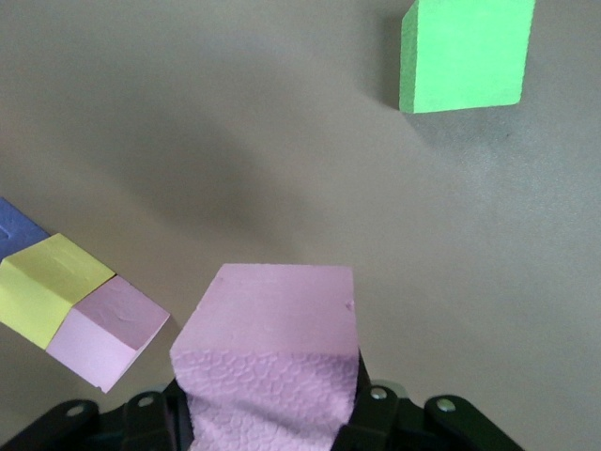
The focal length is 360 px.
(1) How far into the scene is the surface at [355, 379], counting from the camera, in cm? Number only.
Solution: 11.6
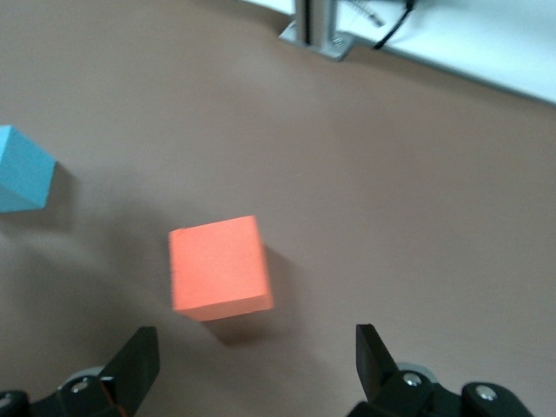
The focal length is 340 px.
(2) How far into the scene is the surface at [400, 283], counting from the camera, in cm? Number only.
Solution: 27.5
